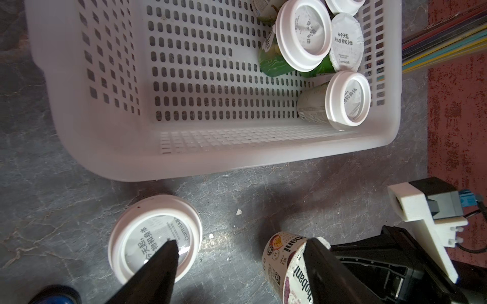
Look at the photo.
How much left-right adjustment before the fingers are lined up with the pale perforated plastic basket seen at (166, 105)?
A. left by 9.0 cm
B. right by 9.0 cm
A
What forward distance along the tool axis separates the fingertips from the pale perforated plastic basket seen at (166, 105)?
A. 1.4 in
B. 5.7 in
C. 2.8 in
B
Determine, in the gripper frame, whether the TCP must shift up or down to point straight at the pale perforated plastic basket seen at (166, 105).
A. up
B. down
A
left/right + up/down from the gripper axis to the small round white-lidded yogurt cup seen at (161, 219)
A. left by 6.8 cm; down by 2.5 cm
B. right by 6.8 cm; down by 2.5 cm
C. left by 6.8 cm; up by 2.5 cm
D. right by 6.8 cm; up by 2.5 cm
A
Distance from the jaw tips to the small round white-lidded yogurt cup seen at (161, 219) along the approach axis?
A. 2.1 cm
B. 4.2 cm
B
